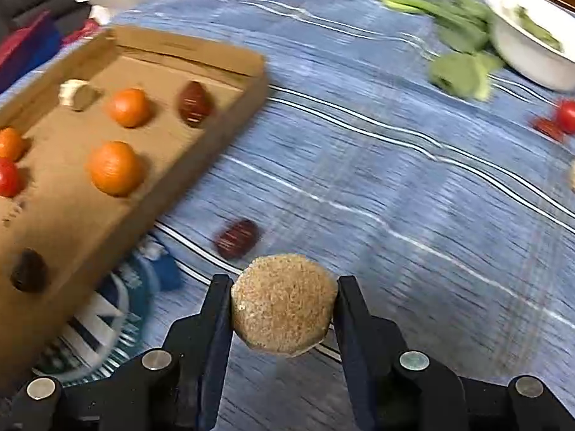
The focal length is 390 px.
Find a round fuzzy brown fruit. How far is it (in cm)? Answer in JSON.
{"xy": [284, 314], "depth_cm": 10.5}
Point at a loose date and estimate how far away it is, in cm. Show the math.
Location: (236, 238)
Edge pixels: (221, 256), (253, 223)
Size in pixels = sqrt((253 - 221)^2 + (256 - 223)^2) = 46 px
Real size ≈ 2.7 cm
Depth = focal length * real size / size in pixels = 390 * 2.7 / 46 = 22.9 cm
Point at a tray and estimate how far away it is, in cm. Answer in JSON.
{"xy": [191, 45], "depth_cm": 32.1}
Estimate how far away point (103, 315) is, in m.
0.199
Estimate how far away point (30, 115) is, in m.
0.316
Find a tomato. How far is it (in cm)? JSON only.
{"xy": [570, 115], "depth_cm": 25.8}
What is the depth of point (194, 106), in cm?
28.2
